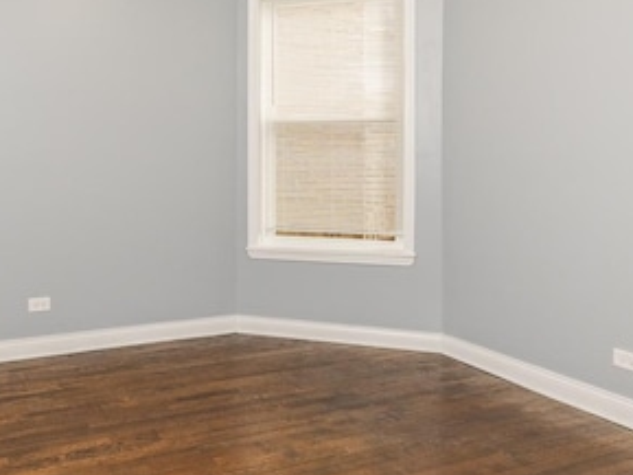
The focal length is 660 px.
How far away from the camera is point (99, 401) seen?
3.23 metres

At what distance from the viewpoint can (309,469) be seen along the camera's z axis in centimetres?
268

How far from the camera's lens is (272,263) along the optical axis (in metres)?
4.50

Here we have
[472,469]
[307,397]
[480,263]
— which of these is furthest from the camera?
[480,263]

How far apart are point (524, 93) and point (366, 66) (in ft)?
3.47

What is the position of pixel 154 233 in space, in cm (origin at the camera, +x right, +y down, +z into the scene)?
(-107, -3, 420)

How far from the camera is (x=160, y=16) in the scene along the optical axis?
160 inches

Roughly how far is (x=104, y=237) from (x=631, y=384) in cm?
288

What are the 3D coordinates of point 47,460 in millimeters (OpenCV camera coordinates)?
(-1080, 888, 2585)

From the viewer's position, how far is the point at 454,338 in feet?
14.1

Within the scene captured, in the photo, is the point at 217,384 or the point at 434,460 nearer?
the point at 434,460

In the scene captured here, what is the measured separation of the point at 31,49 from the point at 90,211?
1049 mm

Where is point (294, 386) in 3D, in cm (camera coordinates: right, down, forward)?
(-14, 77, 360)

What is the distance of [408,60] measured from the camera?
4.19 metres

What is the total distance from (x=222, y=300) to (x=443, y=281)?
56.7 inches

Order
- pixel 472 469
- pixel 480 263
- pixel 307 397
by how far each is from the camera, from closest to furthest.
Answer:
pixel 472 469
pixel 307 397
pixel 480 263

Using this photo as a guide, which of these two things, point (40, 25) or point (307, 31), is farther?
point (307, 31)

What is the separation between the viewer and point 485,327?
13.4 ft

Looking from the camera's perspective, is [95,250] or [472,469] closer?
[472,469]

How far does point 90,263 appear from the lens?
13.0 feet

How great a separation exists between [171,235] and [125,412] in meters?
1.43

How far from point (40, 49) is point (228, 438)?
2474 mm

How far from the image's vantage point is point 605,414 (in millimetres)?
3430
